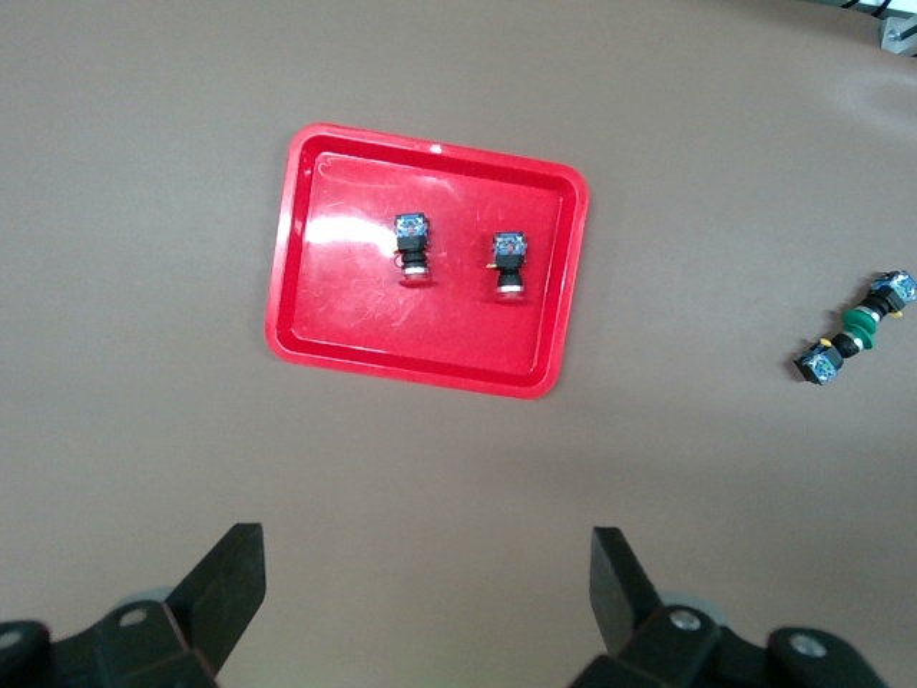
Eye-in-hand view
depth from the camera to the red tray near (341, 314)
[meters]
About 0.642 m.
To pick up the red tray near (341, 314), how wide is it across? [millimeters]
The red tray near (341, 314): about 330 mm.
